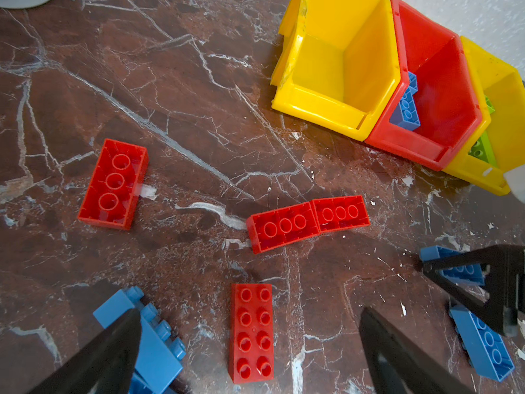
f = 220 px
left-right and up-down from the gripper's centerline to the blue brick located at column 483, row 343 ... right 24.8 centimetres, then down 14.6 centimetres
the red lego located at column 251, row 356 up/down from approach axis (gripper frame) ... down 9.0 centimetres
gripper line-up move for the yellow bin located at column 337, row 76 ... right 13.2 centimetres, then up 9.0 centimetres
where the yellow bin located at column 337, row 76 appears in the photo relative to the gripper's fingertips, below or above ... above
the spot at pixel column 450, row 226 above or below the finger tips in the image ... above
